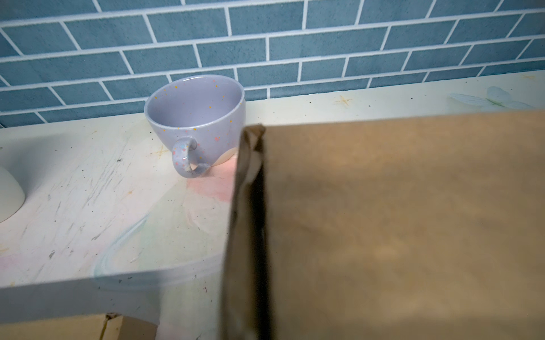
With respect to the gripper tips, the lateral displacement of the lavender cup located at (196,110) is 4.0 inches left.
For the fingertips to be even with the box located at (99,326), the arm must advance 0.4 inches.
You point straight at the box located at (99,326) after moving 4.1 inches left and 1.6 inches down.
For the fingertips to be even with the lavender cup located at (196,110), the arm must advance 9.7 inches.
To line the gripper up with the lavender cup located at (196,110) in its own frame, it must move 2.1 inches up.
